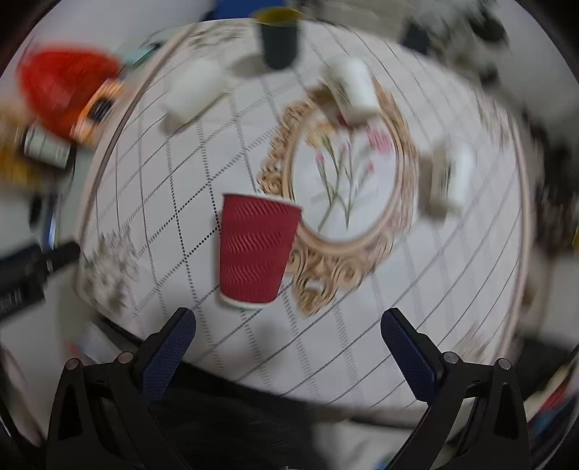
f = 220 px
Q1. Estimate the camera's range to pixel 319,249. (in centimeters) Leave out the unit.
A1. 28.0

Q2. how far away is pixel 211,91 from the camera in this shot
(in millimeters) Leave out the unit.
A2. 261

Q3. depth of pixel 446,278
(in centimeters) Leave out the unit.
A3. 28.2

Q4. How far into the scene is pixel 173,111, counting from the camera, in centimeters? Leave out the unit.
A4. 23.9

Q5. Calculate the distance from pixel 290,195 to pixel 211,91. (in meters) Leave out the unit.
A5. 0.210

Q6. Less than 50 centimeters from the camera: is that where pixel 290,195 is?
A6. Yep

